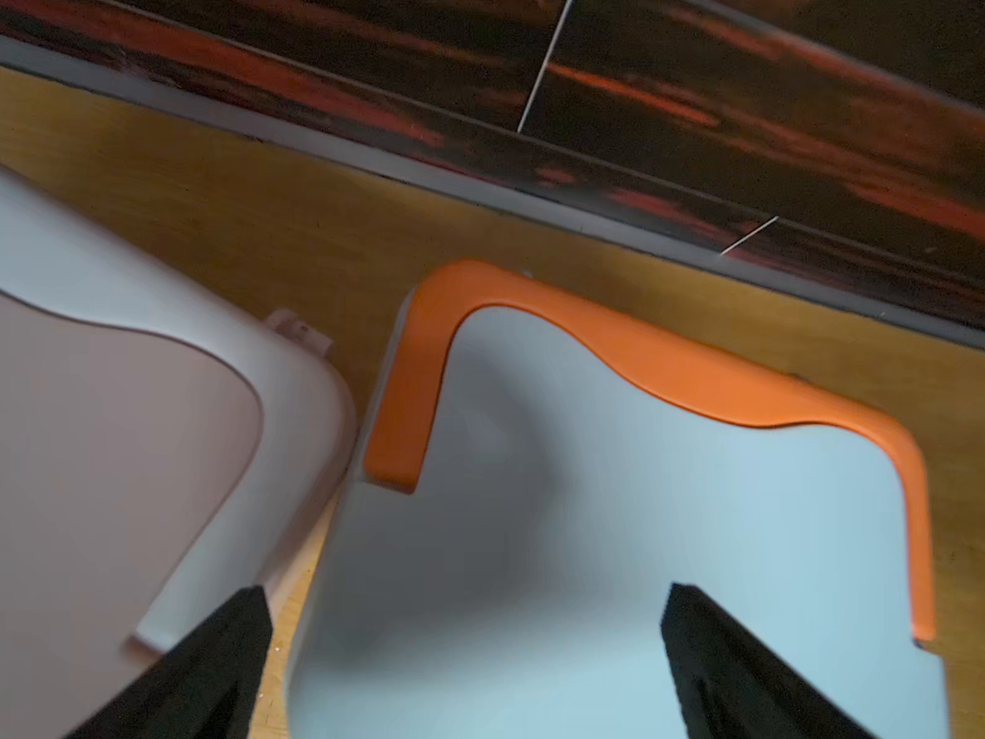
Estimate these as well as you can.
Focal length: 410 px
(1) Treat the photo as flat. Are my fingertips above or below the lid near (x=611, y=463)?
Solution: below
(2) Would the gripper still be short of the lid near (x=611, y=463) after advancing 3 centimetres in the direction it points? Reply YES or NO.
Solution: YES
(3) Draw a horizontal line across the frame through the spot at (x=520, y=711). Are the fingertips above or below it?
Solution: above
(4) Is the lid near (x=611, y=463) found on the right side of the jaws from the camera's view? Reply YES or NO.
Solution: YES
